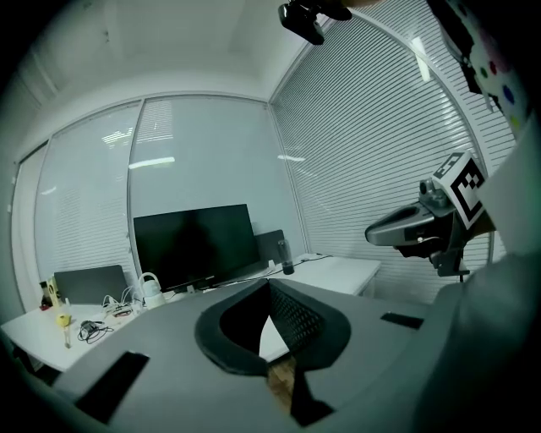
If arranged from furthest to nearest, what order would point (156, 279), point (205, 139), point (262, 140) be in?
point (262, 140)
point (205, 139)
point (156, 279)

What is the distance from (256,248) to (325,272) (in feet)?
1.385

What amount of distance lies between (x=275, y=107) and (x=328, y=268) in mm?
1643

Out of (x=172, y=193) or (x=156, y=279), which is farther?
(x=172, y=193)

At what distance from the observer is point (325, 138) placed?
2.536ft

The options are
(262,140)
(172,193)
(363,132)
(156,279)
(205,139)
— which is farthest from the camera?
(262,140)

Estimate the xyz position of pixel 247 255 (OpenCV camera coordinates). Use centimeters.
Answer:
(-12.7, 23.2, 71.8)

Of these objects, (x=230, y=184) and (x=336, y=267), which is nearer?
(x=336, y=267)

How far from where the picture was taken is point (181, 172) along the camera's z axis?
2.466ft

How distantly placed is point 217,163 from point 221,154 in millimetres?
92

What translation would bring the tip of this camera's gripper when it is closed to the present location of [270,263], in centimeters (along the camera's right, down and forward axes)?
(0.5, 28.2, 75.8)

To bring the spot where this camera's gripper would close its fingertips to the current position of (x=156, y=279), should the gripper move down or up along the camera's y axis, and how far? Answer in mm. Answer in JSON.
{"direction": "down", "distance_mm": 214}

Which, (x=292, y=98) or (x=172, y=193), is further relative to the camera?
(x=292, y=98)

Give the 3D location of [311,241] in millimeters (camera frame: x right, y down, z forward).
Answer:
(361, 217, 1044)

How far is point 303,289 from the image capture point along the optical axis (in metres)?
0.081

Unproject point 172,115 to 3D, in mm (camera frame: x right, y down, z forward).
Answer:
(-817, -849, 746)

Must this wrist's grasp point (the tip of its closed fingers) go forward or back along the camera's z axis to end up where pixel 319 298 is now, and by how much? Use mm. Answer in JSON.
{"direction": "back", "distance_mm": 43}

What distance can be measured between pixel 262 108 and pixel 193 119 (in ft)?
2.464

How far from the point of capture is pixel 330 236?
0.858 metres

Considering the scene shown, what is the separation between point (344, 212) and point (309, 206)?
0.312 m

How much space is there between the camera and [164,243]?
48.6 cm

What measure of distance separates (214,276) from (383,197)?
0.968m

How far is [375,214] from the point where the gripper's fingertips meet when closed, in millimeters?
742

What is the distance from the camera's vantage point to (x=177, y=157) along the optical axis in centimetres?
74.7

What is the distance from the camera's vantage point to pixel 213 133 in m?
0.887

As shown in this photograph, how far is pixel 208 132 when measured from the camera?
0.869 m

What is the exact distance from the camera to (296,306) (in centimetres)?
6.9
